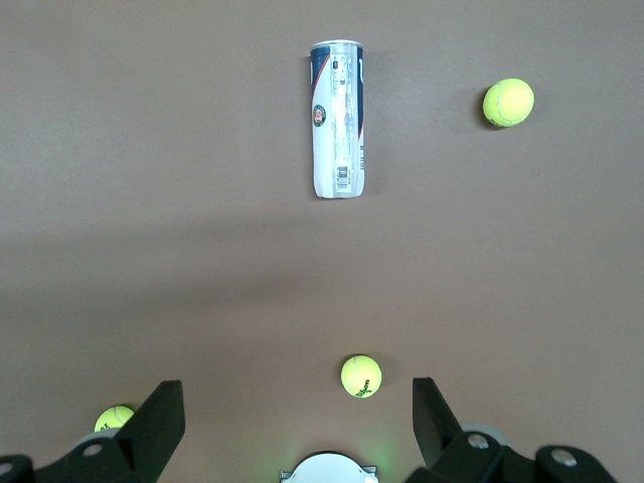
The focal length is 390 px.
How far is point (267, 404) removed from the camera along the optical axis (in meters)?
0.716

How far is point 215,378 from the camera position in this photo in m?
0.705

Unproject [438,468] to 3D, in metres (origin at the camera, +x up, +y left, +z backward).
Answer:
(-0.051, -0.026, -0.087)

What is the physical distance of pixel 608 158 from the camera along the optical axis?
0.611 meters

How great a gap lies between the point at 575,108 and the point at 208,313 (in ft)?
2.225

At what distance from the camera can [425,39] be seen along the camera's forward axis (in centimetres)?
57.2

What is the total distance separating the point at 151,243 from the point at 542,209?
648 millimetres

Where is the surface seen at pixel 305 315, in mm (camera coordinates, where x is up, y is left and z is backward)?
(-125, 33, -676)

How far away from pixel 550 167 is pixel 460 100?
0.183 m

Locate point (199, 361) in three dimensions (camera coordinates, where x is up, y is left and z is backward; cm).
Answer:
(-21.3, 22.4, -69.7)

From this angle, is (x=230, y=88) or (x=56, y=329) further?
(x=56, y=329)

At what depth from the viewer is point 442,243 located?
64.6 cm

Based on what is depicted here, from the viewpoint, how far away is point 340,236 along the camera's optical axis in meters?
0.644

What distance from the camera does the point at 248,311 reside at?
67.5cm

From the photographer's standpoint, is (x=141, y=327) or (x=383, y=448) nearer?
(x=141, y=327)

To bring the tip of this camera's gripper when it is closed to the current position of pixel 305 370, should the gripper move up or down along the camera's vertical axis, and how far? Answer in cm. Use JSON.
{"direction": "down", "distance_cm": 17.0}

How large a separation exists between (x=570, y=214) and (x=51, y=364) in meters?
0.940

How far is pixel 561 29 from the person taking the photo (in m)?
0.567

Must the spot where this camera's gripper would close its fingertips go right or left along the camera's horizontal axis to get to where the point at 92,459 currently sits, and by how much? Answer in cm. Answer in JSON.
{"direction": "left", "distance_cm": 4.9}

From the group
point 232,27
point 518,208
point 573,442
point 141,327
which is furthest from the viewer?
point 573,442

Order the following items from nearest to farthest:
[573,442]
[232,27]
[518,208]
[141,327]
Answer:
[232,27]
[518,208]
[141,327]
[573,442]

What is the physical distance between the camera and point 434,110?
597mm

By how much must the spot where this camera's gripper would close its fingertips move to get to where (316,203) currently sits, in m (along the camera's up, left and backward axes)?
(0.123, 0.002, -0.469)

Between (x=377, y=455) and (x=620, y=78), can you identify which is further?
(x=377, y=455)

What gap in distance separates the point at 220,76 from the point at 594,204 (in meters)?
0.627

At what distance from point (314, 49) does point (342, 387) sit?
0.560 m

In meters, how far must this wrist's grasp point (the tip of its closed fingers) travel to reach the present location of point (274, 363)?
0.562
